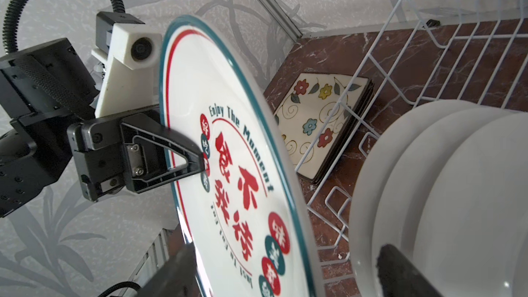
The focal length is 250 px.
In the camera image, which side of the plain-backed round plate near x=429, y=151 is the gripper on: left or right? Left
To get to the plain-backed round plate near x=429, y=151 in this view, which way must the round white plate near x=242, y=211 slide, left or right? Right
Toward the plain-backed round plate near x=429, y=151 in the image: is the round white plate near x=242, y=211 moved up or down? Up
